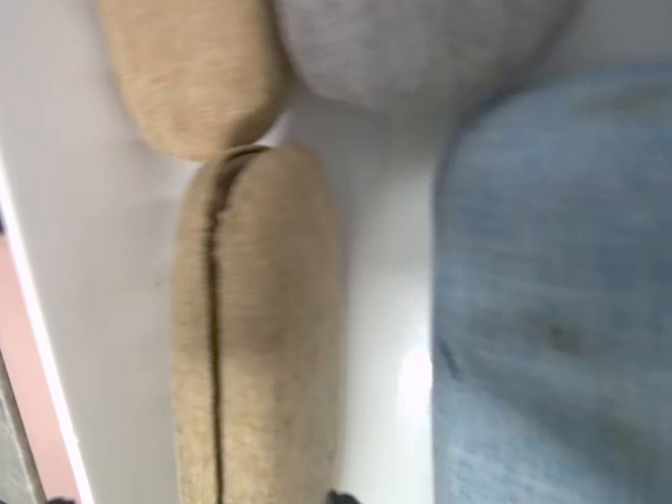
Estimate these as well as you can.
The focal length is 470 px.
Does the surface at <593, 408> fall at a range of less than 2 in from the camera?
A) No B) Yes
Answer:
A)
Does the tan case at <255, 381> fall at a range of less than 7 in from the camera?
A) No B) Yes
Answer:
B)
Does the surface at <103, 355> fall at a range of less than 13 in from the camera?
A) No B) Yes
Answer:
B)
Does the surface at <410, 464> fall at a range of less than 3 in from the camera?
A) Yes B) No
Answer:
B)
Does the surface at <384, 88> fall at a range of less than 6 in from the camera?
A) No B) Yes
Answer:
B)
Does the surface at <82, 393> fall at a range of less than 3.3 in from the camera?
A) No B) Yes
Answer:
A)
